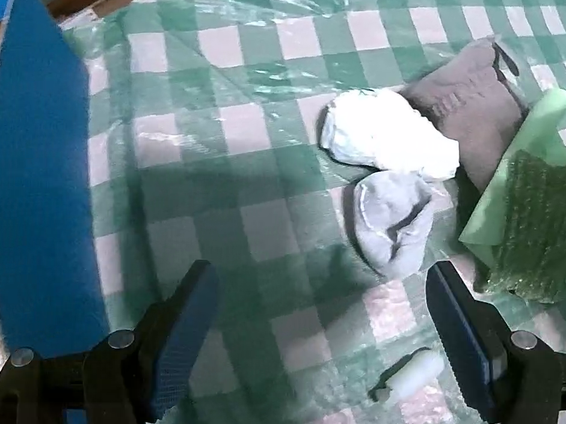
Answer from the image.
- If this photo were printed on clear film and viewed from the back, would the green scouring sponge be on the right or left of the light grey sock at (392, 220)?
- left
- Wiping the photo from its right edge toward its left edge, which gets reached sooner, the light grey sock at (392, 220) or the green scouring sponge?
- the green scouring sponge
